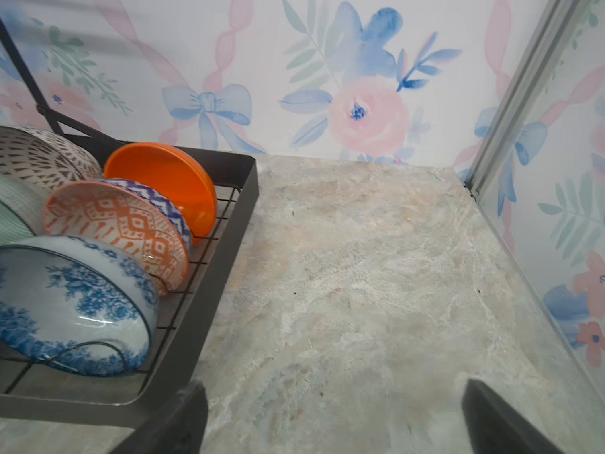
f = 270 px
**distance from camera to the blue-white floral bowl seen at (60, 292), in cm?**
around 22.9 cm

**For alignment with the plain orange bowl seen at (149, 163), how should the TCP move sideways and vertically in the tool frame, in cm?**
left: 19.8 cm, up: 2.7 cm

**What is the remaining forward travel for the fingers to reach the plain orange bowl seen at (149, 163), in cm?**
around 23.7 cm

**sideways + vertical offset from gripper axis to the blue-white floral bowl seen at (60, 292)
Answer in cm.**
left: 23.2 cm, down: 5.2 cm

